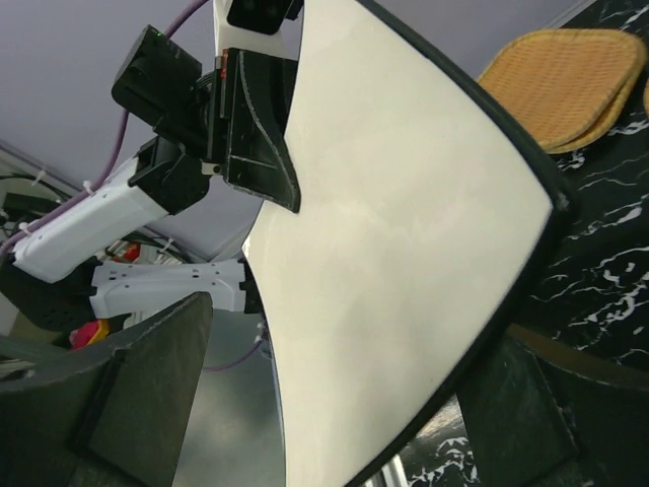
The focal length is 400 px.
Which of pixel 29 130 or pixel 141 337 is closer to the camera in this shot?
pixel 141 337

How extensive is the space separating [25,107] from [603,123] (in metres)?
0.84

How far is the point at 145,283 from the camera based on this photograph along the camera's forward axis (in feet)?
1.69

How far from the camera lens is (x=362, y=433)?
161 millimetres

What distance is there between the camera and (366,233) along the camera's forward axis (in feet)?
0.56

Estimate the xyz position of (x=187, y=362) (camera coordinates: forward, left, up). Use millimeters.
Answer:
(124, 44, -36)

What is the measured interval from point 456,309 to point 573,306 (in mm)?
397

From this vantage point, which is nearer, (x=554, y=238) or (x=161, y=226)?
(x=554, y=238)

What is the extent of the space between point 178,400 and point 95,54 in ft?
2.19

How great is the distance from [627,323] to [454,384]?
38.5 cm

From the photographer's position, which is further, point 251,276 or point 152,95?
point 251,276

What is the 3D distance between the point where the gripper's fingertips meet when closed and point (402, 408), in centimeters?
4.7

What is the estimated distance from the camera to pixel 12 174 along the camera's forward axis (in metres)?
0.70

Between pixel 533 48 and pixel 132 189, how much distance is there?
0.60 m

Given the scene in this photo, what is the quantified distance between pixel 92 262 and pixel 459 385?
51.6 cm

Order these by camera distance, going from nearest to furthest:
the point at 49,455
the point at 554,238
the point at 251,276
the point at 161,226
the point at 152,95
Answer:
the point at 49,455
the point at 554,238
the point at 152,95
the point at 251,276
the point at 161,226

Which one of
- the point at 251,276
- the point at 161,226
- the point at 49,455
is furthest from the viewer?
the point at 161,226

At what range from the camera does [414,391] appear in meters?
0.13

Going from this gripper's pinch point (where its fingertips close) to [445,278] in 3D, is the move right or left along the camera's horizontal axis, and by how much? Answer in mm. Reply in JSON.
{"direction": "right", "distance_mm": 38}

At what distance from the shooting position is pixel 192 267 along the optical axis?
551 millimetres

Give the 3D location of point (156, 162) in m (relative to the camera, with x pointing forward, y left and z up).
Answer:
(0.390, 0.169, 0.084)

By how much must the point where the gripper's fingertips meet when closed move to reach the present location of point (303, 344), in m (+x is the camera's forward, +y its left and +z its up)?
(0.073, 0.012, -0.035)

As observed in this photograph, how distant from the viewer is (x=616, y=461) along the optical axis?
0.06 meters

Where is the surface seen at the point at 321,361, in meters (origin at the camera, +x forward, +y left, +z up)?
(0.201, 0.003, -0.057)

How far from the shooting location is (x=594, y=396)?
61mm

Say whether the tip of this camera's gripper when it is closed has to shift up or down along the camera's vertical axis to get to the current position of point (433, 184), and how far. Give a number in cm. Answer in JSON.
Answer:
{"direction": "up", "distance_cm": 4.0}

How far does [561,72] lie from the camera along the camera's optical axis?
55.8 centimetres
